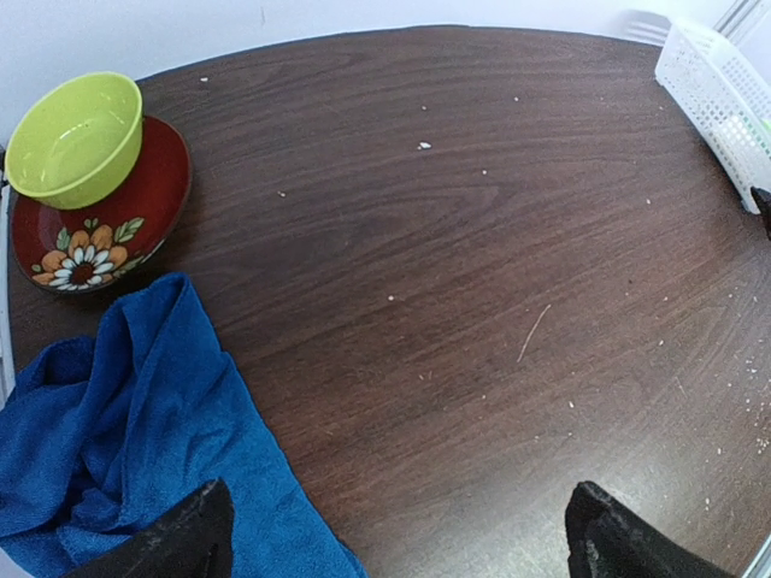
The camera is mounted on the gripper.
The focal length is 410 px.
### Which way does the red floral plate at pixel [70, 252] have to go in the picture to reach the towel at pixel [129, 416]? Up or down?
a. up
b. down
b

### Is the straight-line distance from the robot's fingertips to the yellow-green bowl at pixel [74, 147] at most 26 cm?
a. Yes
b. No
b

### Determine whether the gripper fingers lie to the left or right of the red floral plate at pixel [70, 252] in image coordinates.
a. right
b. left
a

### Is the towel at pixel [129, 416] placed to the left of the hand?
a. Yes
b. No
a

